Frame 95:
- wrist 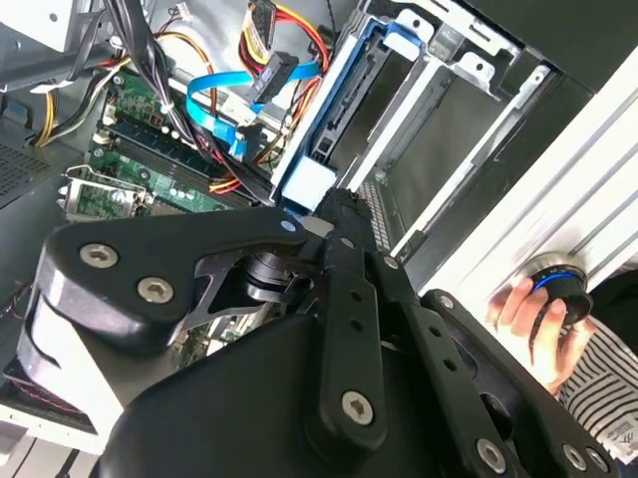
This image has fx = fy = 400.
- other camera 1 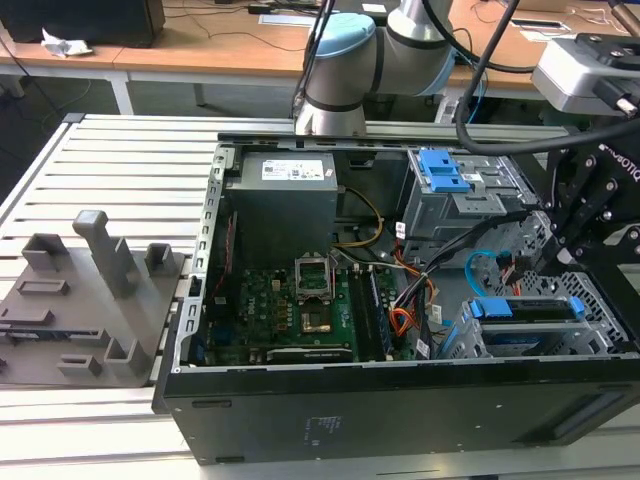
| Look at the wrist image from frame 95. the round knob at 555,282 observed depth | 400 millimetres |
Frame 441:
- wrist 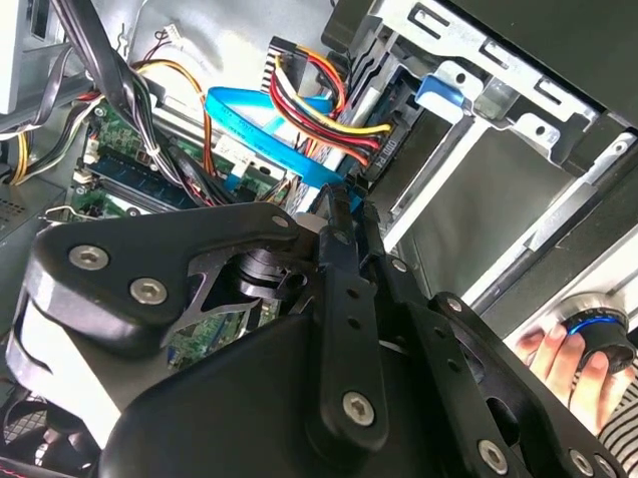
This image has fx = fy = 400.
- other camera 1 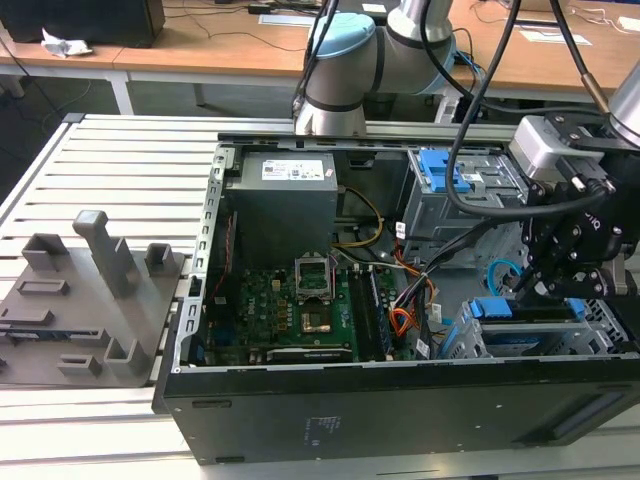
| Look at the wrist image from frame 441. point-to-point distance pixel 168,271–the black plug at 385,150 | 100 millimetres |
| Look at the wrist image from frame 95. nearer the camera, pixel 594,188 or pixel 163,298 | Pixel 163,298 |
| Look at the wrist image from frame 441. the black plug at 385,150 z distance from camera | 150 millimetres |
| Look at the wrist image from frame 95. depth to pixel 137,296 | 67 millimetres |
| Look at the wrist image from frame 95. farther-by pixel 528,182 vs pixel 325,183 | 166 millimetres |
